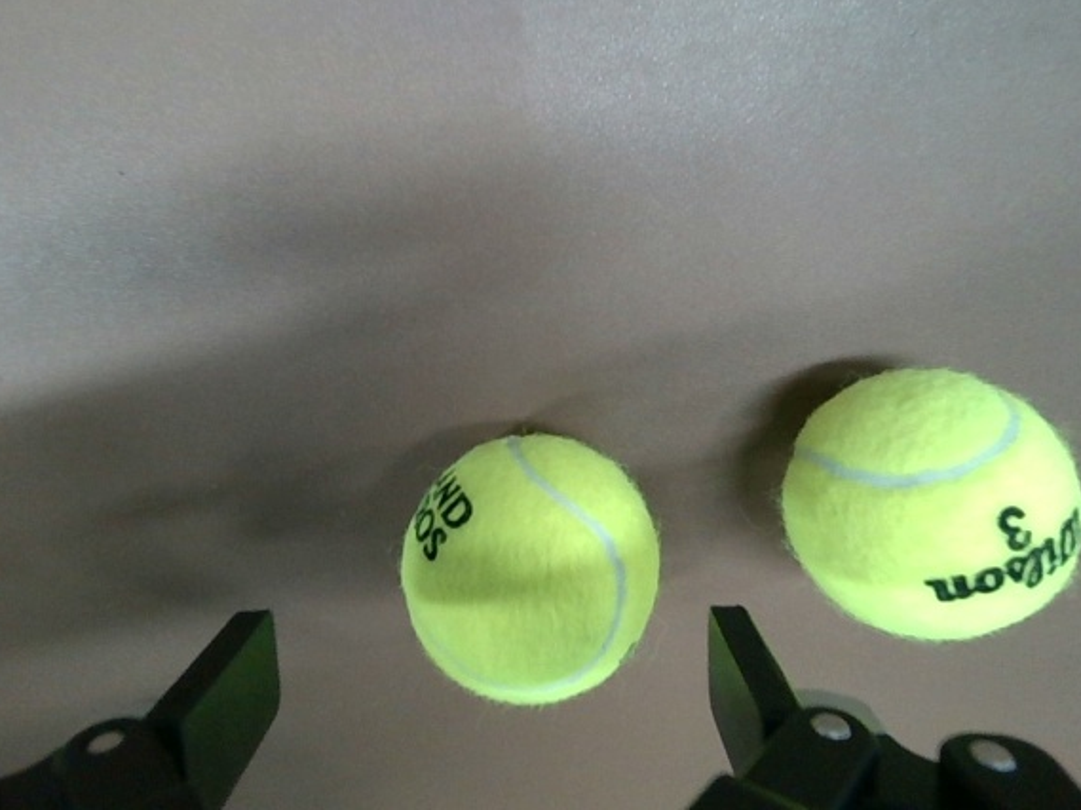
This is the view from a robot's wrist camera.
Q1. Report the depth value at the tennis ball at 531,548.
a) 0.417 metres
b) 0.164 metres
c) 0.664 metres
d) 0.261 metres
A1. b

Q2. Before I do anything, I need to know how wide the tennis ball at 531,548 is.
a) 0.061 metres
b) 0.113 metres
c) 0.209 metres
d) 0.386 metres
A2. a

